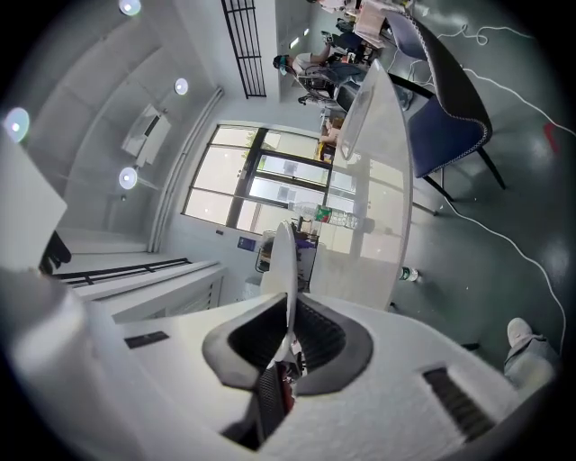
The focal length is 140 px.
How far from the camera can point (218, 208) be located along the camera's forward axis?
3.841m

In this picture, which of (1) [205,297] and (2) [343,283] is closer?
(2) [343,283]

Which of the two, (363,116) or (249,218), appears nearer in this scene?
(363,116)

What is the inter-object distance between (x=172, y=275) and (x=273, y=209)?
2.919m

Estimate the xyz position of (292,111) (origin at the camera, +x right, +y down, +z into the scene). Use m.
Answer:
(0.127, -3.962, 3.775)

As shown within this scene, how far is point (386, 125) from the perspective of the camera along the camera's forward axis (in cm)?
29.5

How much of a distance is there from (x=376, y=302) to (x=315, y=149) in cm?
481.7

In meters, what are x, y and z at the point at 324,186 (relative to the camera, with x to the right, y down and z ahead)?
(1.085, -1.257, 4.009)

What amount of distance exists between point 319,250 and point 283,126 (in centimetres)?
454.5

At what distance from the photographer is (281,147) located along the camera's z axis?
4116 mm

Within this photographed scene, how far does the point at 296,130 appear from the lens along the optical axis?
385.7 cm

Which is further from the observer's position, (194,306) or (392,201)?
(194,306)

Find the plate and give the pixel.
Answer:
(284,257)

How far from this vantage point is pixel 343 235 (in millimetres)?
534

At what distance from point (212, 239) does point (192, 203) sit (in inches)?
60.35

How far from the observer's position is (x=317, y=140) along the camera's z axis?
4.132m

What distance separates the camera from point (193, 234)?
11.504 ft

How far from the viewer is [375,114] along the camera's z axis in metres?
0.358
